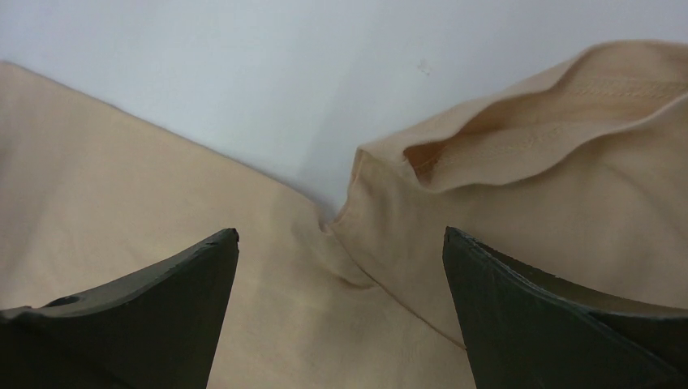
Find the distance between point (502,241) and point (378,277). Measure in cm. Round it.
Approximately 6 cm.
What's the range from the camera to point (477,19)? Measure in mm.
Maybe 184 mm.
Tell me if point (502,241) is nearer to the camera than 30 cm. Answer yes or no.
yes
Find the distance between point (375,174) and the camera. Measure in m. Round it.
It's 0.18 m away.
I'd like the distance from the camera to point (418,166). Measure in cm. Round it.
Around 17 cm.
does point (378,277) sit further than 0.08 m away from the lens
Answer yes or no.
yes
